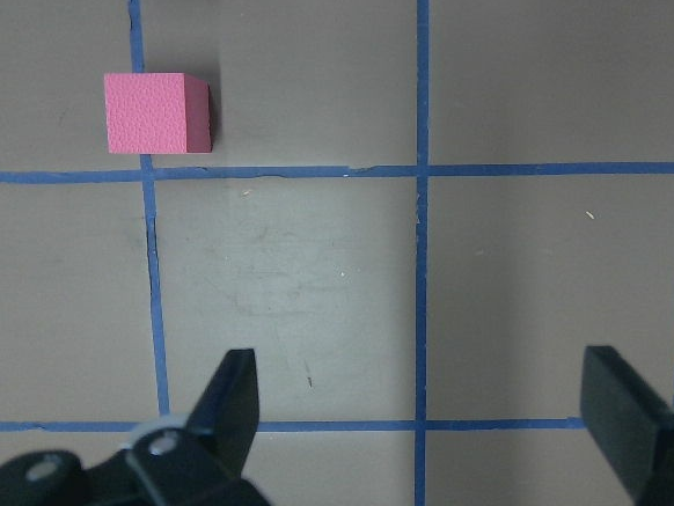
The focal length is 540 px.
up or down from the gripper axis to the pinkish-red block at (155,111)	up
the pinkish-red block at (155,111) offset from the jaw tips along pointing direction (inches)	10.4
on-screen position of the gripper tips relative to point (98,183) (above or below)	below
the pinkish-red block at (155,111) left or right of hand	left
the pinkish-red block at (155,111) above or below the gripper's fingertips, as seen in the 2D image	above
